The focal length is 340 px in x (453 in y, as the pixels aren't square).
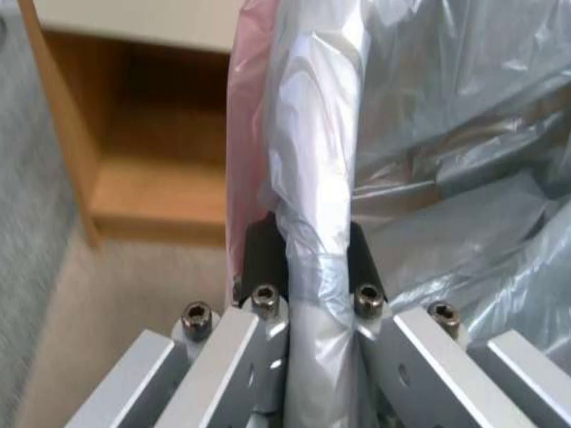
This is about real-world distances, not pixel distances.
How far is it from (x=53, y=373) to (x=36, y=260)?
135mm

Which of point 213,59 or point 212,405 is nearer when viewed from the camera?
point 212,405

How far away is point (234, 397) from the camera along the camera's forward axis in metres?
0.08

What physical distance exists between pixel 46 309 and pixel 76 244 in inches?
3.20

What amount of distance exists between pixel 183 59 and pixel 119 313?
376 millimetres

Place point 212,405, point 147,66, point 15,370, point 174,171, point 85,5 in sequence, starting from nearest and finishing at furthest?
1. point 212,405
2. point 85,5
3. point 15,370
4. point 174,171
5. point 147,66

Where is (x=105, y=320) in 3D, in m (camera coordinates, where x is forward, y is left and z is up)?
(0.453, 0.244, -0.108)

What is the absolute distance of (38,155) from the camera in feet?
1.82

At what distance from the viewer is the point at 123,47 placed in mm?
567

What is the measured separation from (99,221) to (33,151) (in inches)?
8.21

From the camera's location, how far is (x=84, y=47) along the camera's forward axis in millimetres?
398

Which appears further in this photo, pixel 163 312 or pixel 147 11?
pixel 163 312

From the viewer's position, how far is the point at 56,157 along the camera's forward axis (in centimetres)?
56.2

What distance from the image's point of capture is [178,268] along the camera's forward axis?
512mm

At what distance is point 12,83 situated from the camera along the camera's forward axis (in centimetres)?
61.9

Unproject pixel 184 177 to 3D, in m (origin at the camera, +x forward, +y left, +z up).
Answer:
(0.515, 0.154, 0.041)

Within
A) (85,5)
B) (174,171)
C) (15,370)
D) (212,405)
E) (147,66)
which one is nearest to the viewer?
(212,405)

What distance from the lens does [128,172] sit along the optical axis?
0.49 metres

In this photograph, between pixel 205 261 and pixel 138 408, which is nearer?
pixel 138 408

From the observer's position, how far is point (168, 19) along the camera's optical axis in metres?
0.30

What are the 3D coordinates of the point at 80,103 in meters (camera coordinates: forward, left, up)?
(0.397, 0.247, 0.100)

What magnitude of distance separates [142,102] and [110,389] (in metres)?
0.57

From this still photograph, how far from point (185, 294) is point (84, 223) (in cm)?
15.7
